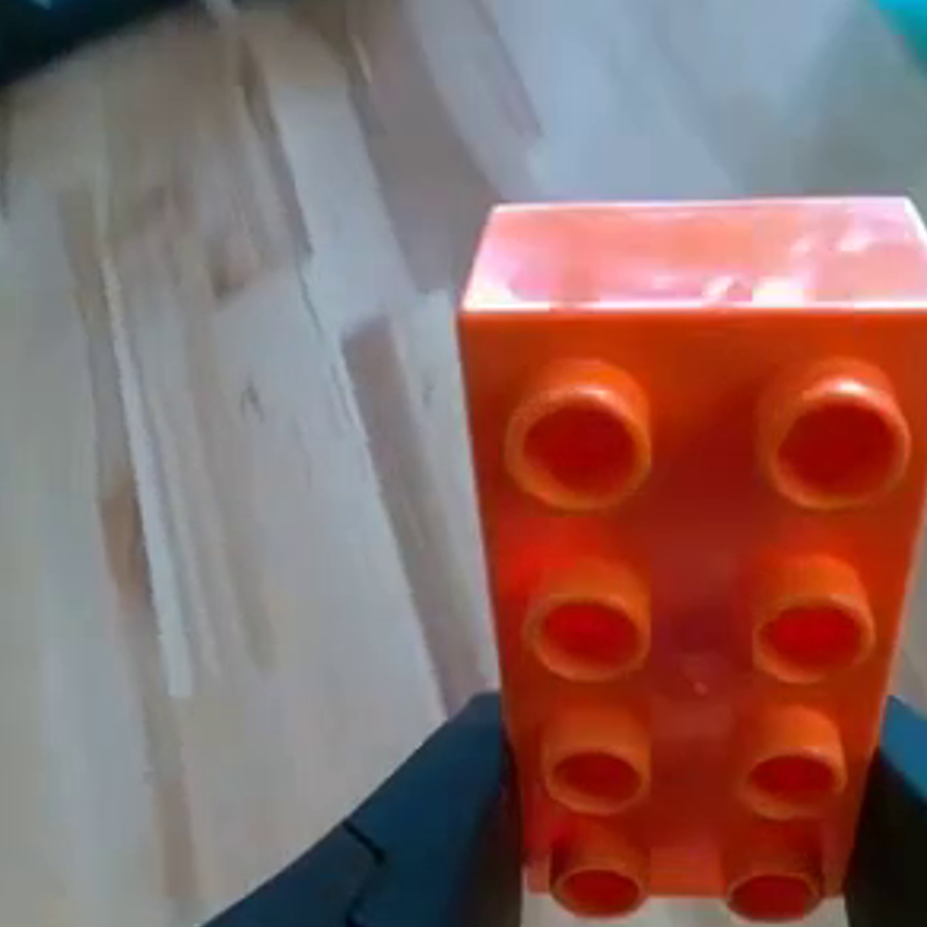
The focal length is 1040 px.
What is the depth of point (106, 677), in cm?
34.8
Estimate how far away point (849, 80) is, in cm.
36.8
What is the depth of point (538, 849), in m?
0.10
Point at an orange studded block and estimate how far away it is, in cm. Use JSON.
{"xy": [709, 338], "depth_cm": 6.6}
